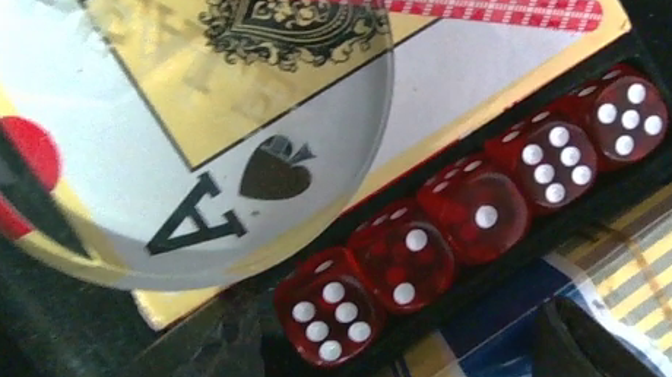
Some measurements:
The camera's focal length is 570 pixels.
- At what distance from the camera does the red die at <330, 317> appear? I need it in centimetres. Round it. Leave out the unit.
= 10
